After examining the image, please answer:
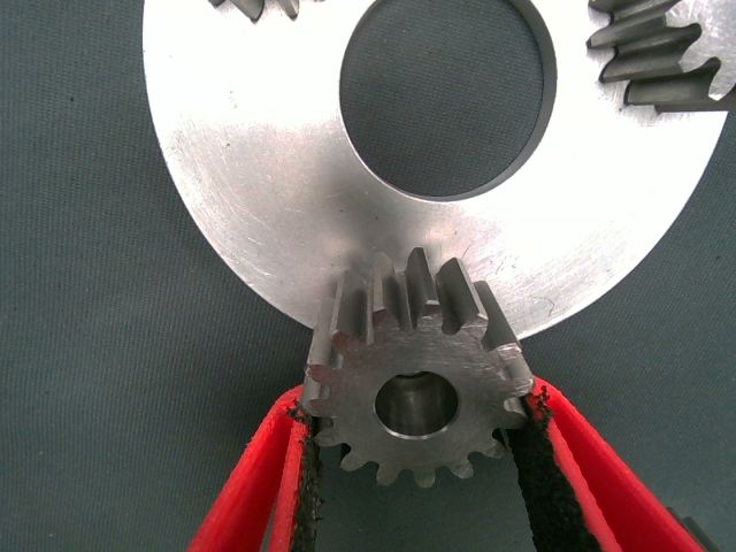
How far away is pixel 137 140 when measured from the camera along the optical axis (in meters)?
0.107

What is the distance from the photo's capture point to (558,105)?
0.102 meters

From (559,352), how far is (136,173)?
12.8 cm

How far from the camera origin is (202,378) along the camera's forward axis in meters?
0.130

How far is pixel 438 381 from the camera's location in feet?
0.281

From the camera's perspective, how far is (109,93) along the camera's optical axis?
0.103 m

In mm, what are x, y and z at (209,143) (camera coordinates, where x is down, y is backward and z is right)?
(-29, -101, -38)

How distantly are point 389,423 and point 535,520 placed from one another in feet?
0.097

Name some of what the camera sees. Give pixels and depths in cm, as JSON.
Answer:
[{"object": "round silver plate", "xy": [252, 174], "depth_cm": 10.4}, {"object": "smaller gear", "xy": [415, 392], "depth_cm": 8.7}]

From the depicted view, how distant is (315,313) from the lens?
0.384 ft

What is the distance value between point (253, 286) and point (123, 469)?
8.2 centimetres

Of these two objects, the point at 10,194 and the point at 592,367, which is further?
the point at 592,367

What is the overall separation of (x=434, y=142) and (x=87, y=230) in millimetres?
92

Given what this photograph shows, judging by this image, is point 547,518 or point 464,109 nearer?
point 547,518

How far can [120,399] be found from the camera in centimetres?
13.1

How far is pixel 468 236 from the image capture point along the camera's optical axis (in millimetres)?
112

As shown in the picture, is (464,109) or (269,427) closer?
(269,427)

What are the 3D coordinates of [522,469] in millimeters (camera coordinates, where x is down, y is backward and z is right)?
(36, -79, 27)
